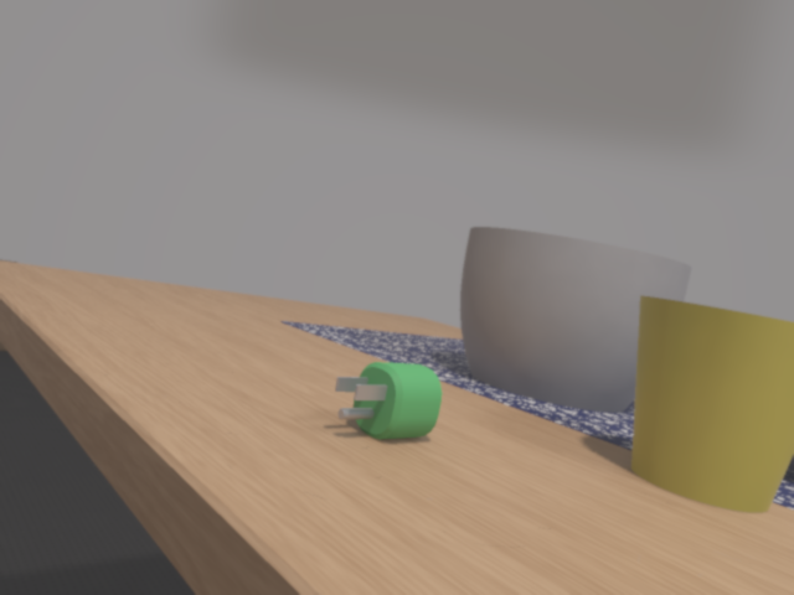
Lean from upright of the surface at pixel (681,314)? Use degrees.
9

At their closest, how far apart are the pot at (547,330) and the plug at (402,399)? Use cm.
16.9

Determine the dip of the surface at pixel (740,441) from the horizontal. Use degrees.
81

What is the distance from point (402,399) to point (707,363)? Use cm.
13.1

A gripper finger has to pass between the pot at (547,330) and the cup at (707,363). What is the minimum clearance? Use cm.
8.8

